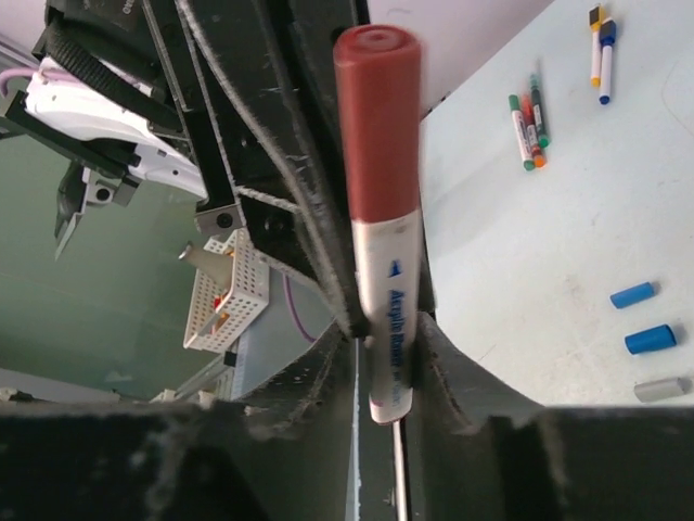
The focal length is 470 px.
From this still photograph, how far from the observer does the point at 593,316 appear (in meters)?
0.381

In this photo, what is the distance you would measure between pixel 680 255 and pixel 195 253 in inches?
32.07

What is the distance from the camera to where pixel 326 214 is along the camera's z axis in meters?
0.111

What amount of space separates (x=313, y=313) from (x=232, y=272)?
0.223 meters

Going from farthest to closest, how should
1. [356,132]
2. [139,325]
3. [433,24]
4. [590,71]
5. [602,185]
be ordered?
[139,325] → [433,24] → [590,71] → [602,185] → [356,132]

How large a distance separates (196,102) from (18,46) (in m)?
0.775

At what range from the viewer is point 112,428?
0.035 meters

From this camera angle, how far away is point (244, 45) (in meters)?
0.126

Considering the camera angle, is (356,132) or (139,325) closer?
(356,132)

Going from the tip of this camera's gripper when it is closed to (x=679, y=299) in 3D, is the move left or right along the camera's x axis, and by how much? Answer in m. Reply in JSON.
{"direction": "right", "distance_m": 0.239}

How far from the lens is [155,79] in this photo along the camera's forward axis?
0.719ft

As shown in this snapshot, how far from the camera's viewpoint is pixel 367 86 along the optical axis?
80 millimetres

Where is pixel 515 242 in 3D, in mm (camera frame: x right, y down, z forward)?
(179, -19, 483)

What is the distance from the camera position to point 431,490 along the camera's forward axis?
0.246 feet

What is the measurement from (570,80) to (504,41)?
0.242 m

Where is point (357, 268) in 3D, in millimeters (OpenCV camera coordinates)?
(3, 2, 112)

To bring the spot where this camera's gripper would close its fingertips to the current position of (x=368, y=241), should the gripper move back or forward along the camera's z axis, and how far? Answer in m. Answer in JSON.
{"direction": "back", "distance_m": 0.051}

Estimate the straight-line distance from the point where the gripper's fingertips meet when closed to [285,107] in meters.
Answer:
0.069

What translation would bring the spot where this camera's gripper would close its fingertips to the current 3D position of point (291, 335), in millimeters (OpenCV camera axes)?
(-105, 111, 659)

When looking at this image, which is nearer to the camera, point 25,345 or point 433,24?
point 433,24

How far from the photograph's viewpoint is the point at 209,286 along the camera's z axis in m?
1.122

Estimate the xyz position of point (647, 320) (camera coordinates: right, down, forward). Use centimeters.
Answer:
(23.4, 4.7, 34.3)

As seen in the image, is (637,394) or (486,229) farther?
(486,229)

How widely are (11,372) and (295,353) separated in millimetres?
1771

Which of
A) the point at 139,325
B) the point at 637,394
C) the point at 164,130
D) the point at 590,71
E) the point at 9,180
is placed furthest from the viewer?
the point at 139,325

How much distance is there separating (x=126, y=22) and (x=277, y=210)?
0.113m

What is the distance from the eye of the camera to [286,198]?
5.76 inches
